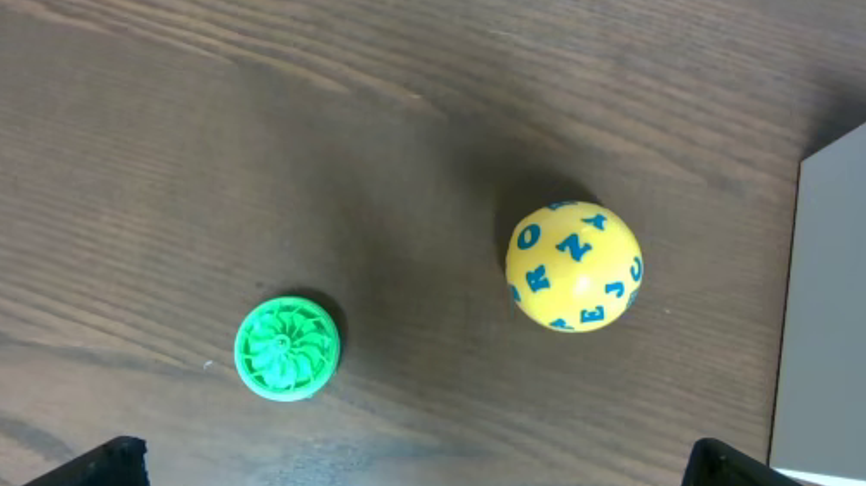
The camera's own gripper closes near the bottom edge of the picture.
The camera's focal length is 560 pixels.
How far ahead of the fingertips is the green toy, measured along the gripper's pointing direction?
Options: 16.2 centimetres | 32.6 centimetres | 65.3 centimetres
16.2 centimetres
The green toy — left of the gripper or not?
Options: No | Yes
Yes
